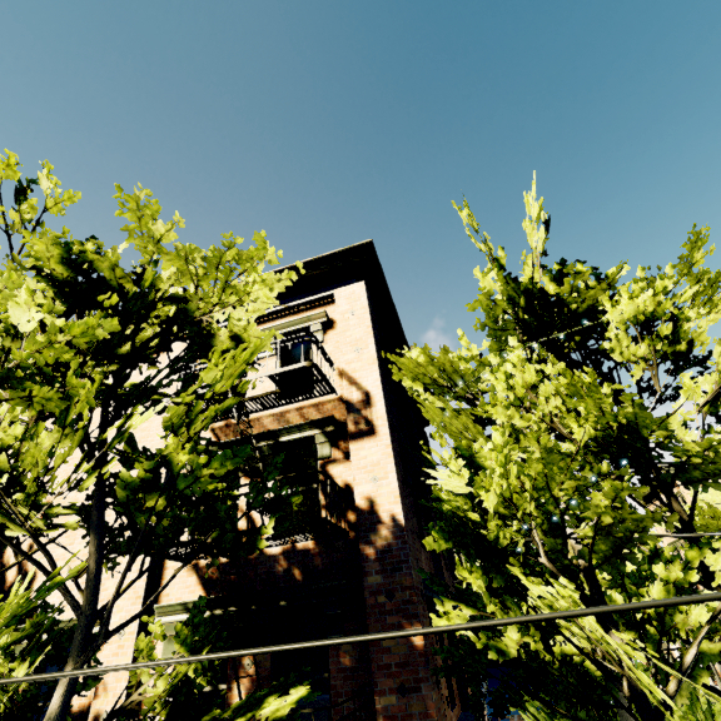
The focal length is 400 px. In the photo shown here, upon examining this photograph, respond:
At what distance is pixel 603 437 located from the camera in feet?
17.8

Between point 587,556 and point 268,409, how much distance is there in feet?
22.0

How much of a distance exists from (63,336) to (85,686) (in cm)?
457

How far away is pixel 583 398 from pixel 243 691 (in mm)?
6985

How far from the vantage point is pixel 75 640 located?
13.2 ft

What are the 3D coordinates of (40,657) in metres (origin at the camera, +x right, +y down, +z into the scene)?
(-3.83, 3.55, 4.81)

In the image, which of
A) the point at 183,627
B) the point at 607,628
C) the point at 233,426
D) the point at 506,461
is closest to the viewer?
the point at 506,461

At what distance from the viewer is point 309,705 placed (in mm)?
12490

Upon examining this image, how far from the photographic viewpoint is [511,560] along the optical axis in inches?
195

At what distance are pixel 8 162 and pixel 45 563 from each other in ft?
27.8

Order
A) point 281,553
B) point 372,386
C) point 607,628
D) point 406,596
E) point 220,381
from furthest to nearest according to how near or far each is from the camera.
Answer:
point 372,386 > point 281,553 > point 406,596 > point 607,628 > point 220,381

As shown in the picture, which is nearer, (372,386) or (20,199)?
(20,199)

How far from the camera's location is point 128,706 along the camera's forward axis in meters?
4.70

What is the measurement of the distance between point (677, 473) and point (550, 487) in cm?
183

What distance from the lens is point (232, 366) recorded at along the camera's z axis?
11.5 ft

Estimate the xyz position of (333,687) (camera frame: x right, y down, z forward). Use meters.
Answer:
(-0.43, 5.02, 6.33)

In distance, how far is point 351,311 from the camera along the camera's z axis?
990 cm

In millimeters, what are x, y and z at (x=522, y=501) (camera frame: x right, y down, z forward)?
(1967, 1708, 5012)

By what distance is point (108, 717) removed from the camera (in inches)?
178

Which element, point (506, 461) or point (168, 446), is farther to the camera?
point (506, 461)

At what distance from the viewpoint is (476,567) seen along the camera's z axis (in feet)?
14.6

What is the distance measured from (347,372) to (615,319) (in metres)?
5.25
